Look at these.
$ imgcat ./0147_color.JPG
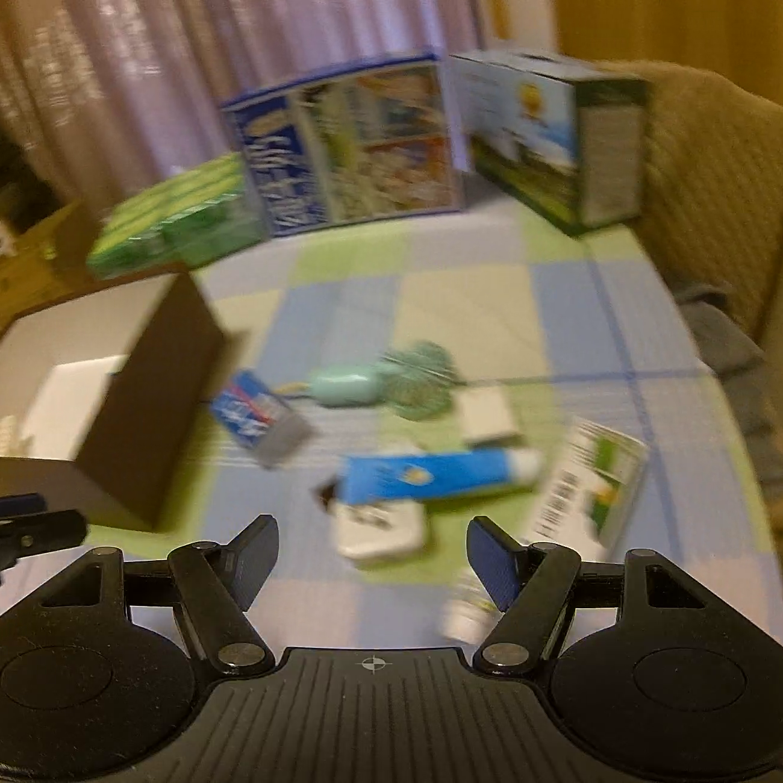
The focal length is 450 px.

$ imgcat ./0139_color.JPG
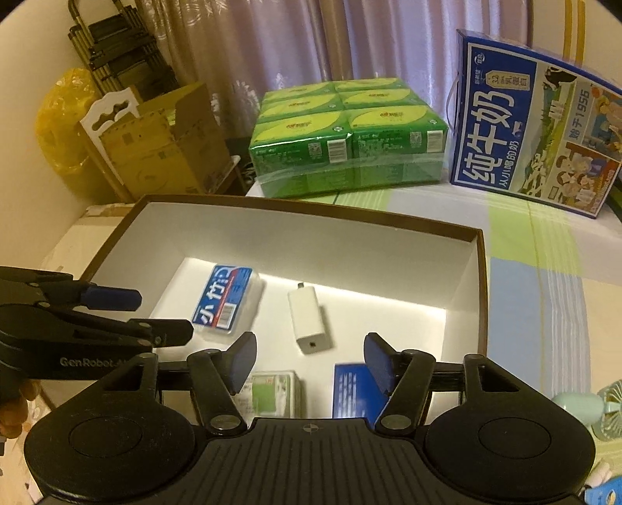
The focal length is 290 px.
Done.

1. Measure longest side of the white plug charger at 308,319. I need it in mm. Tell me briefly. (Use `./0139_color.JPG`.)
Best guess, 63 millimeters.
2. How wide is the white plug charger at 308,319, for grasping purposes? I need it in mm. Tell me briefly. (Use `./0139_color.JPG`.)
Maybe 29 millimeters.
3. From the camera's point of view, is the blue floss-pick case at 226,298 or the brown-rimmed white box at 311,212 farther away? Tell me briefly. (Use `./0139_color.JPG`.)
The blue floss-pick case is further.
